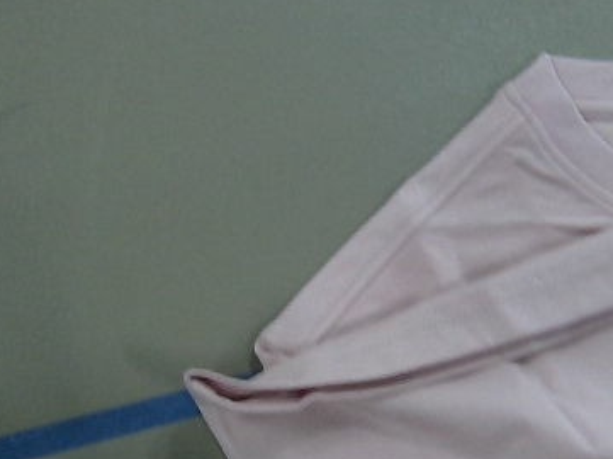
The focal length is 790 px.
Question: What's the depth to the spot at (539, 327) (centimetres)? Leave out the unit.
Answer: 27.3

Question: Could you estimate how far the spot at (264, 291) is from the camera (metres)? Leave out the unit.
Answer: 0.272

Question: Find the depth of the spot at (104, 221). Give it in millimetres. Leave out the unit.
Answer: 277

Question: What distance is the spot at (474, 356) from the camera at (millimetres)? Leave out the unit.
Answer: 269

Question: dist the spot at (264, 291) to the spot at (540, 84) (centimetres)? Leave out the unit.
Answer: 13.2

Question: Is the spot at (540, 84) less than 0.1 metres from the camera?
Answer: no

